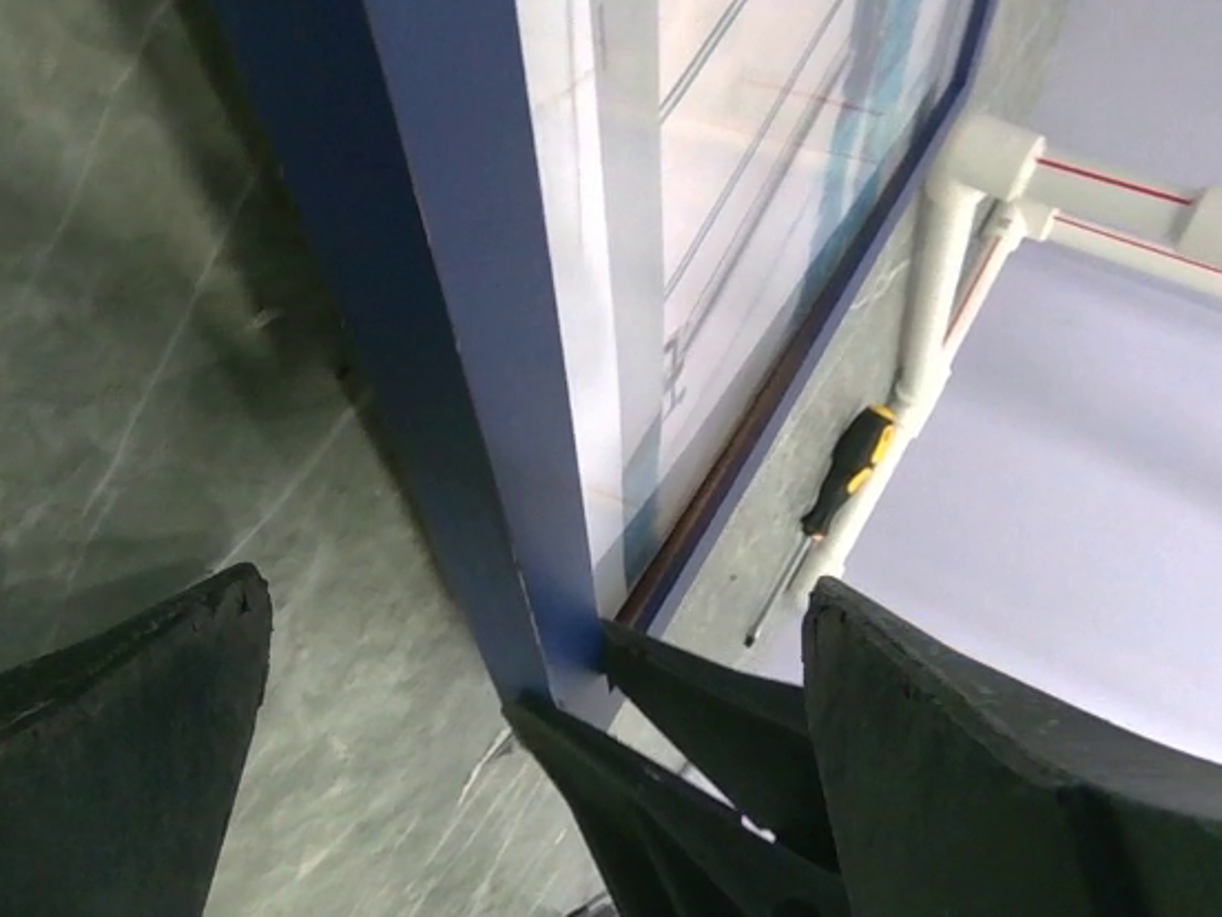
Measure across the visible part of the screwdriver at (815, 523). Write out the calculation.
Real size ≈ 20.2 cm
Edges: (744, 643), (885, 408)
Size in the image = sqrt((885 - 744)^2 + (643 - 408)^2) = 274 px
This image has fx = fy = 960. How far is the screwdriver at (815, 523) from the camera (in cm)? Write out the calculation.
Distance = focal length * real size / size in the image = 960 * 20.2 / 274 = 70.8 cm
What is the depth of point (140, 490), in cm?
13.7
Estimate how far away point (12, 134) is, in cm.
9.9
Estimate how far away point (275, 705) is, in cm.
19.4
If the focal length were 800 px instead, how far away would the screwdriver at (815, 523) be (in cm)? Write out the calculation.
Distance = focal length * real size / size in the image = 800 * 20.2 / 274 = 59.0 cm
